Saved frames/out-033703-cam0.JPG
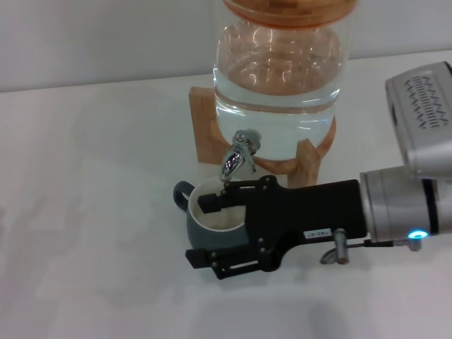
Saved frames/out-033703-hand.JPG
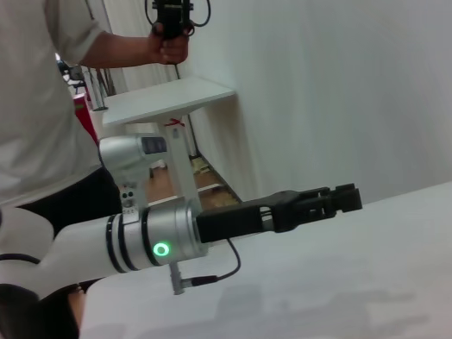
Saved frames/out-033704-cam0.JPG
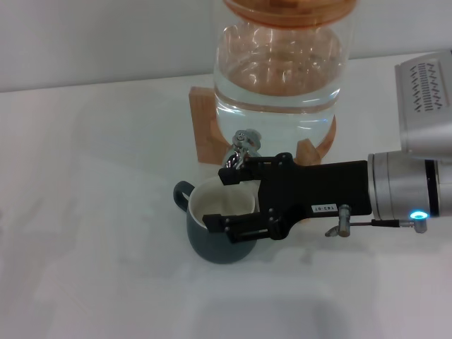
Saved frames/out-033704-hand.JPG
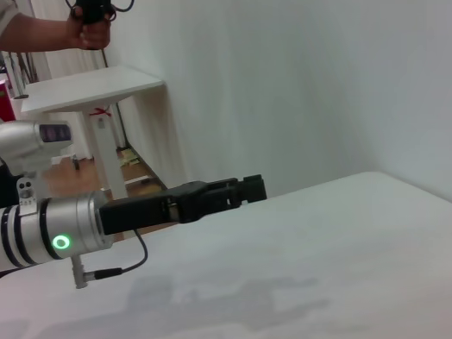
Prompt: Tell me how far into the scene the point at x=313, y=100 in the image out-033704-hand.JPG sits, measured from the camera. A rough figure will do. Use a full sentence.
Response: The point at x=313, y=100 in the image out-033704-hand.JPG is at a depth of 0.98 metres.

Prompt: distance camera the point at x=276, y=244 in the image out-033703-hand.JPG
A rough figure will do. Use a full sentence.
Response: The image puts the point at x=276, y=244 in the image out-033703-hand.JPG at a depth of 0.73 metres.

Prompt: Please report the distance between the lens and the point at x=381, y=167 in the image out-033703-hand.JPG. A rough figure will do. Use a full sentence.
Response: The point at x=381, y=167 in the image out-033703-hand.JPG lies at roughly 1.06 metres from the camera.

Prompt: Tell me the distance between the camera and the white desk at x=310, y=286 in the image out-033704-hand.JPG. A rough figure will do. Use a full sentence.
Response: The white desk at x=310, y=286 in the image out-033704-hand.JPG appears at a camera distance of 0.57 metres.

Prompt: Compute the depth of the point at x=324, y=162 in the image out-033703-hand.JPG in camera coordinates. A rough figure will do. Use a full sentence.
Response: The point at x=324, y=162 in the image out-033703-hand.JPG has a depth from the camera of 1.33 metres.

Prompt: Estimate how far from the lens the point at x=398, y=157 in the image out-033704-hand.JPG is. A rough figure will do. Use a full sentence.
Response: Looking through the camera, the point at x=398, y=157 in the image out-033704-hand.JPG is about 0.79 metres away.

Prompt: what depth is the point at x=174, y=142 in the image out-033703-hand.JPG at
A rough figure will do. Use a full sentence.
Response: The point at x=174, y=142 in the image out-033703-hand.JPG sits 2.15 metres from the camera.

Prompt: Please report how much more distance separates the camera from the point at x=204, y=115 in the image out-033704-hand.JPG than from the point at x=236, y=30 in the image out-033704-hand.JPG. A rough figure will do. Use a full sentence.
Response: The extra depth of the point at x=204, y=115 in the image out-033704-hand.JPG over the point at x=236, y=30 in the image out-033704-hand.JPG is 0.40 metres.

